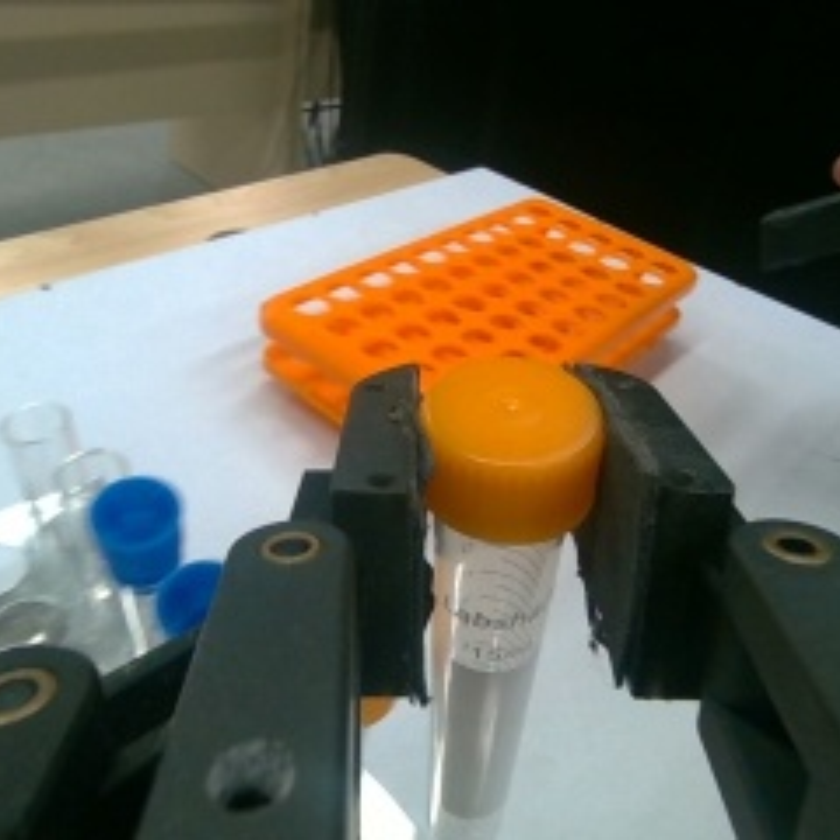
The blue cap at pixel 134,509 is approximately 1.5 centimetres in width.
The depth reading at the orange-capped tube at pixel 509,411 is 9.5 centimetres.
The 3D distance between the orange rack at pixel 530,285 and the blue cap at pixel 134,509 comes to 29.8 centimetres.
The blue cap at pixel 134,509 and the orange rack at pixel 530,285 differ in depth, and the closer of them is the blue cap.
